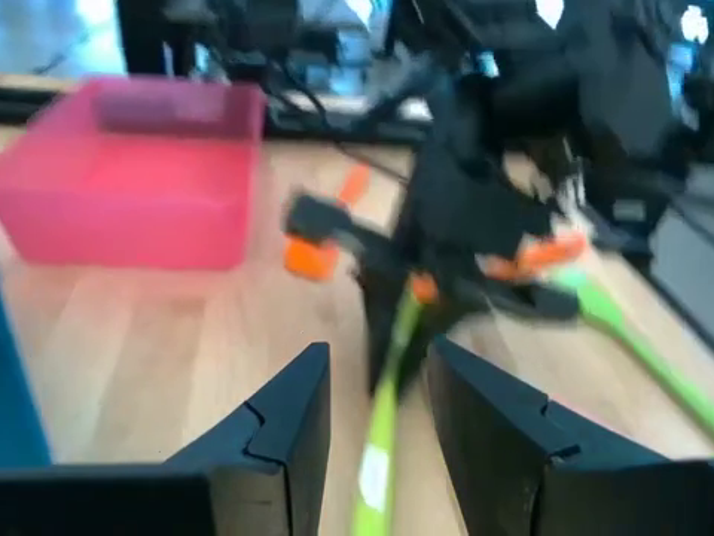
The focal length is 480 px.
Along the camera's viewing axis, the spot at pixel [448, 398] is 3.6 inches out.
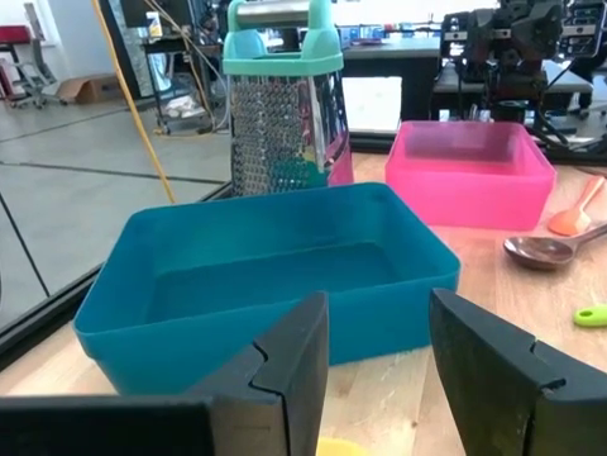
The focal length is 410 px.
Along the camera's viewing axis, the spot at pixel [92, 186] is 131.1 inches out.
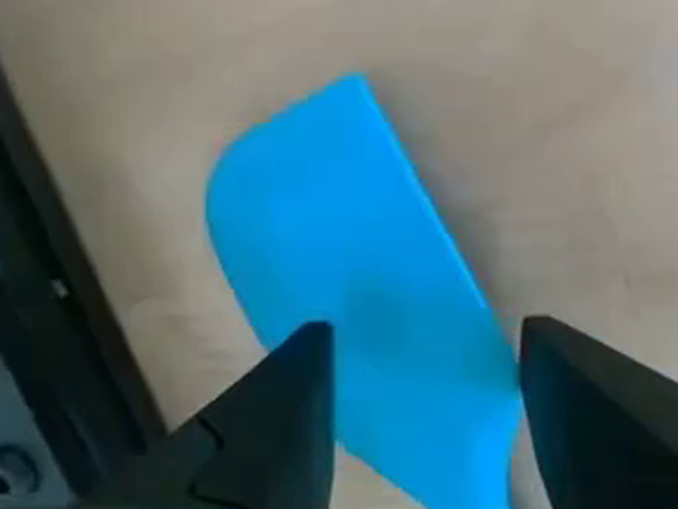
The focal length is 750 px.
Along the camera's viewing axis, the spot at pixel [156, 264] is 5.3 inches out.
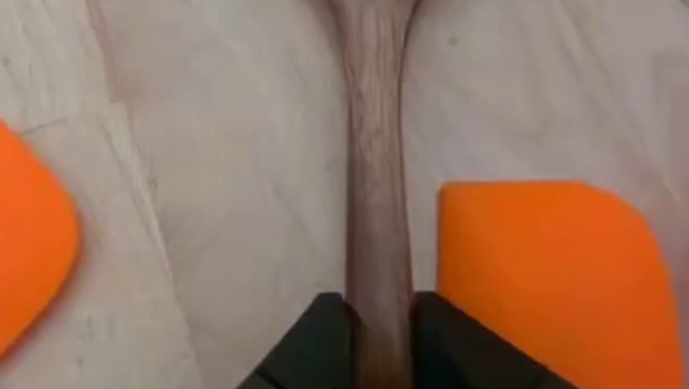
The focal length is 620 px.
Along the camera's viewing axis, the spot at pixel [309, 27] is 5.4 inches out.
